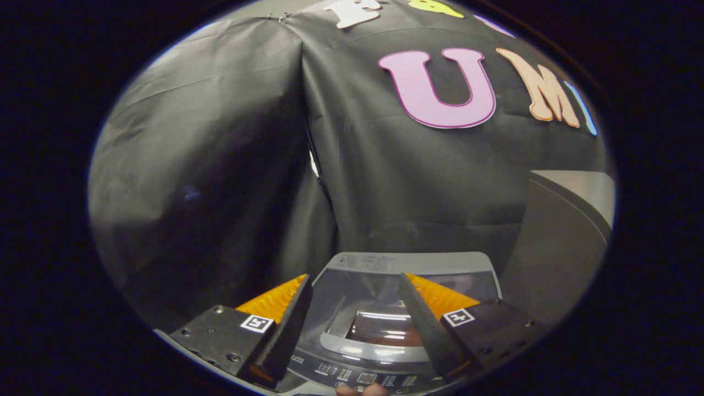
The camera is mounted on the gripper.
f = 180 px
Question: Judging from the image, how far is the black cloth wall located at (220, 165) from the washing machine located at (385, 261) (metres)? A rough figure will do.
Answer: Roughly 0.40 m in a straight line.

Question: Camera-to-black cloth wall located at (220, 165) range (metres)? A rough figure will do.
Answer: I'd estimate 0.25 m.

Question: Compare the depth of pixel (312, 234) and the washing machine located at (385, 261); which is closer to the camera?
Answer: The washing machine located at (385, 261), I think.

Question: What is the distance between the camera and pixel (384, 91) (metres)? A rough figure will do.
Answer: It's 0.38 m away.

Question: How far from the camera would you say pixel (264, 207) is (metres)? A rough figure will do.
Answer: 0.36 m from the camera.

Question: I'm trying to figure out if pixel (423, 192) or pixel (427, 254) is closer to the camera. Which?
Answer: That's pixel (427, 254).

